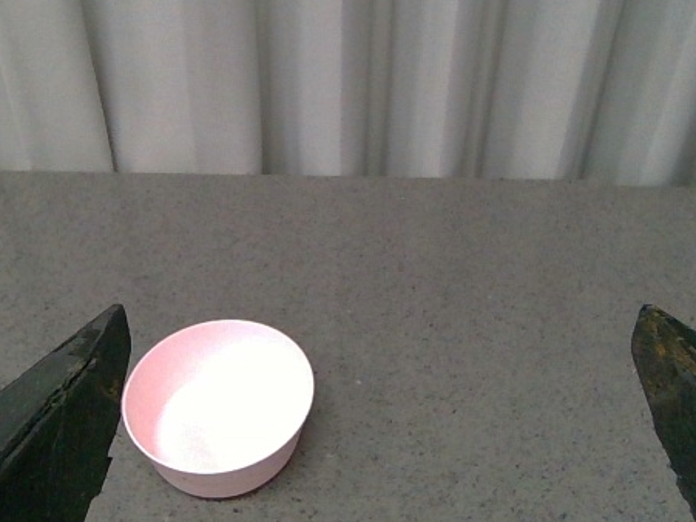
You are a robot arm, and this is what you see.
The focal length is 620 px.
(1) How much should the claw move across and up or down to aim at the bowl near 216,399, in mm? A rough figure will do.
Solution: Left 82 millimeters; down 286 millimeters
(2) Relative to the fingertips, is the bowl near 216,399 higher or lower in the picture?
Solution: Lower
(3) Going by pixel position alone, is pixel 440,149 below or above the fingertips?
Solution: Above
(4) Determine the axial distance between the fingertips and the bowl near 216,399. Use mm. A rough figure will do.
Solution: 227 millimeters
